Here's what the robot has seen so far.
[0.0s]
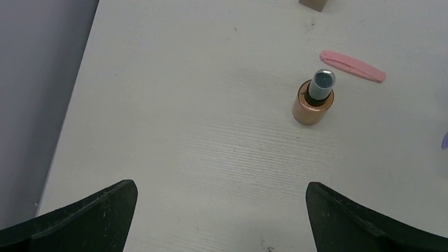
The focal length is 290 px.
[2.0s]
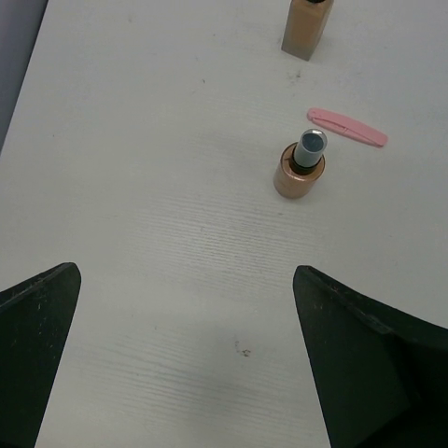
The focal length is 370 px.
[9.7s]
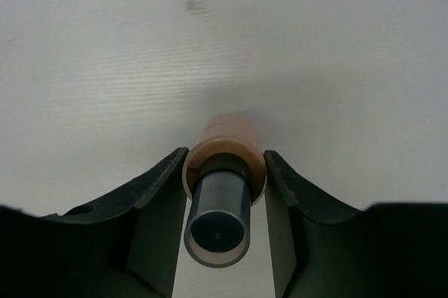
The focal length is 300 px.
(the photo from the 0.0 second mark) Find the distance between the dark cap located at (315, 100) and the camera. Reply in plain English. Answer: It's 274 millimetres away.
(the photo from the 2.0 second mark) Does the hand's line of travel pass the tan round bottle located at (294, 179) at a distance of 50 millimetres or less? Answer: No.
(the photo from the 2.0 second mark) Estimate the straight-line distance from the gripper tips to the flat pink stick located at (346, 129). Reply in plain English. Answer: Around 275 millimetres to the flat pink stick located at (346, 129).
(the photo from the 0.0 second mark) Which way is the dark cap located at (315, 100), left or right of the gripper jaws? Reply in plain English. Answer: Going by the photo, right.
